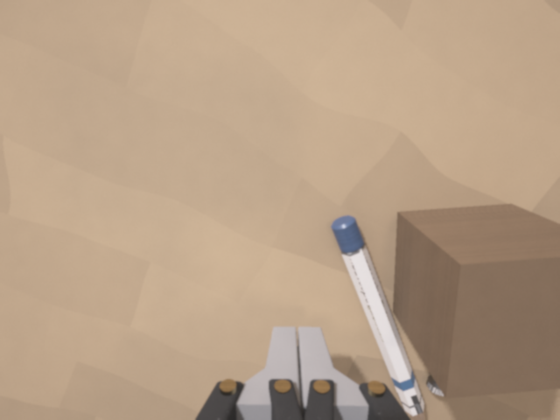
- Euclidean distance the pencil at pixel (378, 313) to the block at pixel (480, 297) (centimetres): 5.0
- farther target (the pencil at pixel (378, 313), the block at pixel (480, 297)): pencil
- camera range to the point at (50, 20) (centimetres): 11.1
